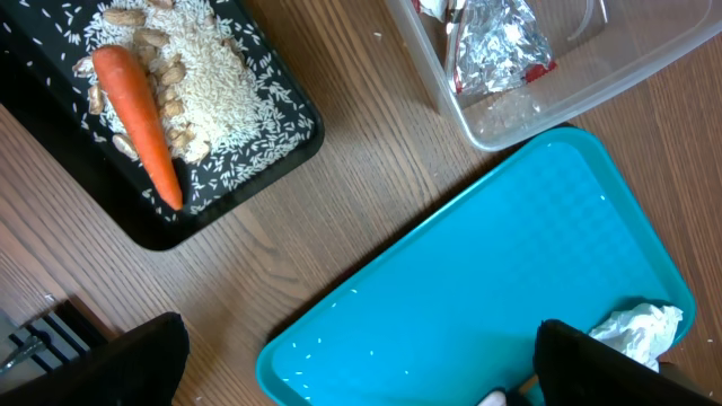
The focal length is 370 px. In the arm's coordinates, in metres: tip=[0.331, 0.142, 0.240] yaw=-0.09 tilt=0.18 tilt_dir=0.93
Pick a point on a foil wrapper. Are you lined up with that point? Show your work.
Foil wrapper: pixel (498, 50)
Going straight down, the gripper lands at: (336, 158)
Error right in the picture ≈ 0.124 m
Error up in the picture ≈ 0.091 m
Picture right, in the arm's axes = (cos(yaw), sin(yaw)) = (cos(-0.09), sin(-0.09)) = (0.996, -0.090)
Picture up, in the arm's axes = (-sin(yaw), cos(yaw)) = (0.090, 0.996)
Move = error right × picture right + error up × picture up = 0.124 × (0.996, -0.090) + 0.091 × (0.090, 0.996) = (0.132, 0.079) m
New position = tip + move = (0.331, 0.142) + (0.132, 0.079) = (0.463, 0.221) m
Distance to move = √(0.132² + 0.079²) = 0.154 m
Lined up (within 0.02 m)? 0.154 ≥ 0.02, so no
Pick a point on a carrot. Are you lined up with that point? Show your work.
Carrot: pixel (121, 77)
Going straight down, the gripper lands at: (336, 158)
Error right in the picture ≈ -0.155 m
Error up in the picture ≈ 0.068 m
Picture right, in the arm's axes = (cos(yaw), sin(yaw)) = (cos(-0.09), sin(-0.09)) = (0.996, -0.090)
Picture up, in the arm's axes = (-sin(yaw), cos(yaw)) = (0.090, 0.996)
Move = error right × picture right + error up × picture up = -0.155 × (0.996, -0.090) + 0.068 × (0.090, 0.996) = (-0.148, 0.082) m
New position = tip + move = (0.331, 0.142) + (-0.148, 0.082) = (0.183, 0.224) m
Distance to move = √((-0.148)² + 0.082²) = 0.169 m
Lined up (within 0.02 m)? 0.169 ≥ 0.02, so no
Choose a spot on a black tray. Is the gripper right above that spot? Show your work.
Black tray: pixel (114, 179)
Going straight down, the gripper lands at: (336, 158)
Error right in the picture ≈ -0.190 m
Error up in the picture ≈ -0.014 m
Picture right, in the arm's axes = (cos(yaw), sin(yaw)) = (cos(-0.09), sin(-0.09)) = (0.996, -0.090)
Picture up, in the arm's axes = (-sin(yaw), cos(yaw)) = (0.090, 0.996)
Move = error right × picture right + error up × picture up = -0.190 × (0.996, -0.090) + (-0.014) × (0.090, 0.996) = (-0.191, 0.003) m
New position = tip + move = (0.331, 0.142) + (-0.191, 0.003) = (0.140, 0.145) m
Distance to move = √((-0.191)² + 0.003²) = 0.191 m
Lined up (within 0.02 m)? 0.191 ≥ 0.02, so no
